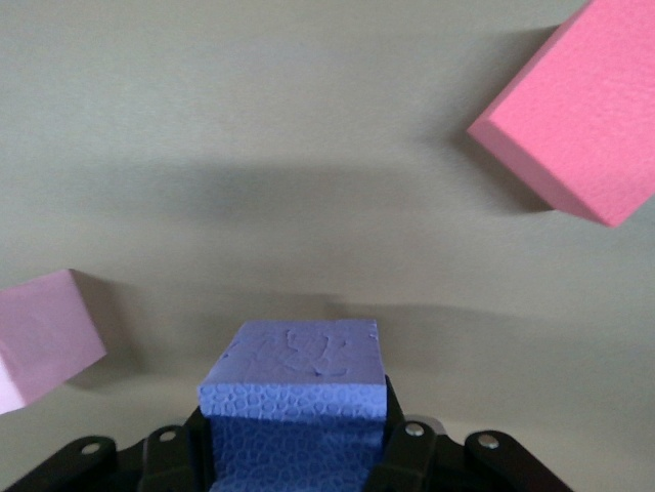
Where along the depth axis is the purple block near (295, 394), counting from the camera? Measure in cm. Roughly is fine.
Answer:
Around 12 cm.
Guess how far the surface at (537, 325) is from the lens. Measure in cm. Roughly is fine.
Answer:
Around 21 cm.
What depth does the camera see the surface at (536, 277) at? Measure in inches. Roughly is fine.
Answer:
Around 8 in.
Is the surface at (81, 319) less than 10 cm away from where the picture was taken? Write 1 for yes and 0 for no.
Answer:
0
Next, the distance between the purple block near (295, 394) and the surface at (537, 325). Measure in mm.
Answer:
Around 150 mm.
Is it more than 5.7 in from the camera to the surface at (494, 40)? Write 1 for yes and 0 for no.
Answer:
1
